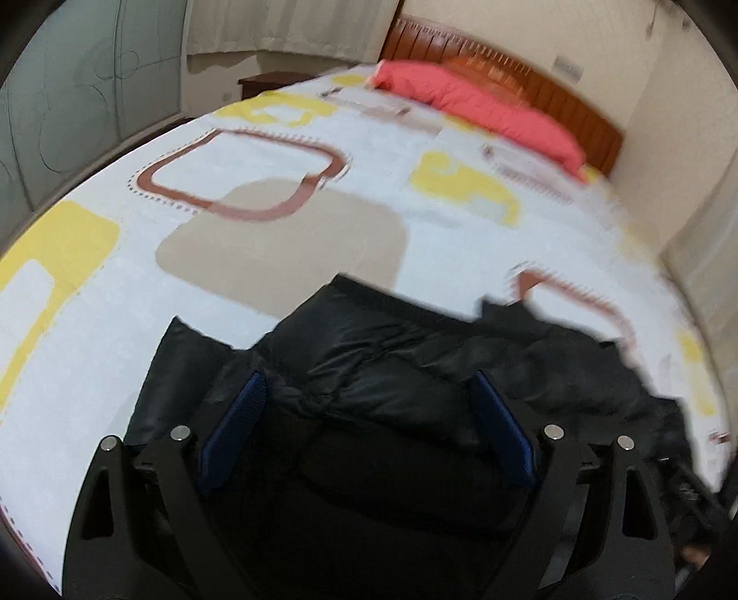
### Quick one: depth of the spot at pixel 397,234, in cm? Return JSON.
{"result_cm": 27.2}

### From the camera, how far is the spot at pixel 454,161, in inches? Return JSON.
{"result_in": 17.9}

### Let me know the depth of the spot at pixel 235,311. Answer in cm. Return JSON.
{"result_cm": 17.6}

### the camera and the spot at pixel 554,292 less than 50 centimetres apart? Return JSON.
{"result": true}

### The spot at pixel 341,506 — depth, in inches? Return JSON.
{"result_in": 4.0}

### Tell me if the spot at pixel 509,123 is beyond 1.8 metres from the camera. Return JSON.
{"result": false}

